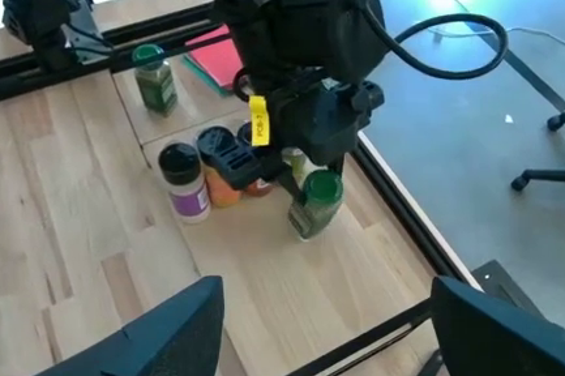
How far from the camera would you say the black lid at 179,161 is? Report lengths in inches. -> about 18.5 inches
How much approach distance remains between the fingertips and the green lid at 324,182? Report lengths in inches. -> about 14.2 inches
is the black lid at 179,161 more right than the gripper fingers
True or false? -> false
What is the forward (approach-axis) distance from the jaw tips to the green-lidded spice jar at 309,214? Report lengths in inches. -> about 14.7 inches
Sighting down the gripper, is the green lid at 324,182 within 1.6 inches of that line? True or false? -> false
